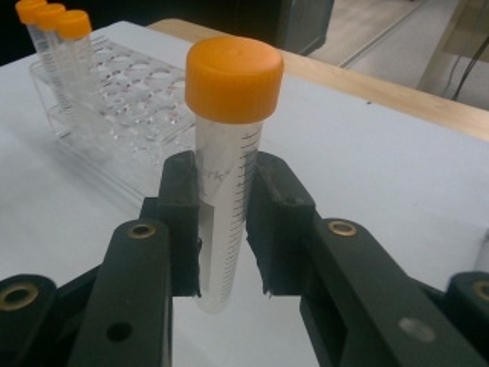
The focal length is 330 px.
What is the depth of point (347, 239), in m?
0.07
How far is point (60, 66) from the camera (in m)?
0.24
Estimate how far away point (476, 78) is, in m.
1.76
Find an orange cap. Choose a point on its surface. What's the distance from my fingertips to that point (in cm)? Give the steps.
Where the fingertips would meet: at (224, 202), depth ≈ 11.2 cm
Orange cap: at (236, 64), depth ≈ 5.9 cm
Ahead = object depth - fingertip depth = 5.9 - 11.2 = -5.3 cm
Right of the fingertips ≈ -0.2 cm
Down from the fingertips ≈ -2.8 cm
Total distance = sqrt(ahead^2 + right^2 + down^2) = sqrt((-5.3)^2 + (-0.2)^2 + (-2.8)^2) = 6.0 cm
